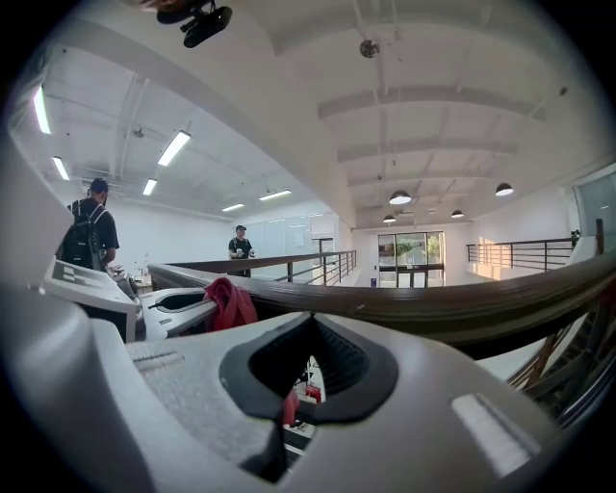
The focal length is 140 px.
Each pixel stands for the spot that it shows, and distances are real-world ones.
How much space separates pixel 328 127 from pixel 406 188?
161.73 inches

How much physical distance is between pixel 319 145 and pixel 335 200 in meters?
1.540

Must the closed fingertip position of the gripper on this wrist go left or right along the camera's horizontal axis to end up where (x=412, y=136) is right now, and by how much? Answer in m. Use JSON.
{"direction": "right", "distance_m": 2.413}

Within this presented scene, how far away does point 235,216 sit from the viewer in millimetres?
6463

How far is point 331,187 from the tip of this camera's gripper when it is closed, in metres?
3.499

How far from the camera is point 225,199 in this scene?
226.75 inches

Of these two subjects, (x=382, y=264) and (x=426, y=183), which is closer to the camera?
(x=426, y=183)

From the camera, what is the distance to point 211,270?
30.48 inches

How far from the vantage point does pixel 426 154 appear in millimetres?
3079

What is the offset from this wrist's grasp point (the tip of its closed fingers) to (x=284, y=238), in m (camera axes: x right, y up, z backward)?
(-1.067, 0.201, -5.304)

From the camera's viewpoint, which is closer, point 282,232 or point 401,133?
point 401,133

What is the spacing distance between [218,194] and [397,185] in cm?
722.8

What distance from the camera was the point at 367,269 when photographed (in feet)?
23.146

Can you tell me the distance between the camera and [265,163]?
3830mm

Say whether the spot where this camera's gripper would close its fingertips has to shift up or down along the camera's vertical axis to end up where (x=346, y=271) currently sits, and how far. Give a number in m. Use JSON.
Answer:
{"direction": "down", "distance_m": 0.951}

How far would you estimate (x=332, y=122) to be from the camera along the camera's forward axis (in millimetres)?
2549

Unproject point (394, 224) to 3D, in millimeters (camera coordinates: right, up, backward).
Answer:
(4030, 863, -6647)

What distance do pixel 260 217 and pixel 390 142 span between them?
536.0 cm

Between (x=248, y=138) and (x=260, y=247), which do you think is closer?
(x=248, y=138)

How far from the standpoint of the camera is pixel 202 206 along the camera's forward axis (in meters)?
5.052

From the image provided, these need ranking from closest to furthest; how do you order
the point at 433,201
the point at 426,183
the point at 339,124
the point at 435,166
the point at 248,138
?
the point at 248,138 < the point at 339,124 < the point at 435,166 < the point at 426,183 < the point at 433,201

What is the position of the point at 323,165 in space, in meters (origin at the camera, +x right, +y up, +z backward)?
(0.221, 1.553, -2.722)

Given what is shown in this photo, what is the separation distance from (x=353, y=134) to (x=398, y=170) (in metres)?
2.179

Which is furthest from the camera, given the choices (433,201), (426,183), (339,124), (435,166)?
(433,201)

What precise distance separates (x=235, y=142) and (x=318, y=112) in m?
2.045

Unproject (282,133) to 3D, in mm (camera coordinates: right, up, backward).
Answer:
(-336, 1203, -1369)

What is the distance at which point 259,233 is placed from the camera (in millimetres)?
5900
